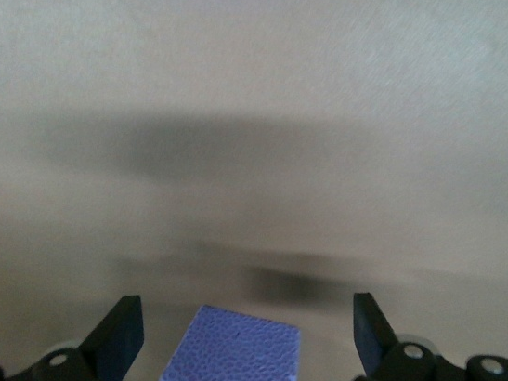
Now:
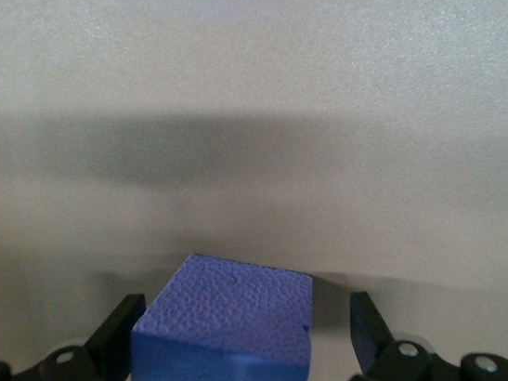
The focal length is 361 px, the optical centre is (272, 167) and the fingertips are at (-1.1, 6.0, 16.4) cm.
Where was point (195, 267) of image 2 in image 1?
[205, 319]
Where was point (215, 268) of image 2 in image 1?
[222, 320]
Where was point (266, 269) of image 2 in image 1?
[263, 322]
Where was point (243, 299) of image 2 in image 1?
[245, 352]
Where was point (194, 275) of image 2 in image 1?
[205, 328]
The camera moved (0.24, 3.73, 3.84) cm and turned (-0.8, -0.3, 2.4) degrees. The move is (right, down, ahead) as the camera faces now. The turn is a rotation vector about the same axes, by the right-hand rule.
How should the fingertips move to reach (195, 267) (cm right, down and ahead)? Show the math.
Match in image 1: (205, 319)
Lens distortion: small
Without the rotation = (205, 319) rotated by (0.8, 0.3, -2.4) degrees = (214, 316)
Shift in y = 316 - 267 = 49 px
Pixels from centre = 316 - 167 = 149 px
Depth = (focal length × move down - pixels from centre × move ahead) / shift = (361 × 3.73 - 149 × 3.84) / 49 = (1346.53 - 572.16) / 49 = 774.37 / 49 = 15.8 cm
Right of the camera = (x - centre x) × depth / focal length = (195 - 272) × 15.8 / 361 = -3.4 cm
Down from the camera = (y - centre y) × depth / focal length = (267 - 167) × 15.8 / 361 = 4.4 cm
Offset = (right, down, depth) - fingertips = (-3.4, 4.4, 15.8) - (-1.1, 6.0, 16.4) = (-2.3, -1.6, -0.6) cm
Is that point where the fingertips would close? maybe
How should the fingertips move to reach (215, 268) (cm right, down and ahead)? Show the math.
Match in image 1: (222, 320)
Lens distortion: small
Without the rotation = (222, 320) rotated by (0.8, 0.3, -2.4) degrees = (231, 316)
Shift in y = 316 - 268 = 48 px
Pixels from centre = 316 - 167 = 149 px
Depth = (focal length × move down - pixels from centre × move ahead) / shift = (361 × 3.73 - 149 × 3.84) / 48 = (1346.53 - 572.16) / 48 = 774.37 / 48 = 16.1 cm
Right of the camera = (x - centre x) × depth / focal length = (215 - 272) × 16.1 / 361 = -2.5 cm
Down from the camera = (y - centre y) × depth / focal length = (268 - 167) × 16.1 / 361 = 4.5 cm
Offset = (right, down, depth) - fingertips = (-2.5, 4.5, 16.1) - (-1.1, 6.0, 16.4) = (-1.4, -1.5, -0.3) cm
Is that point where the fingertips would close? maybe
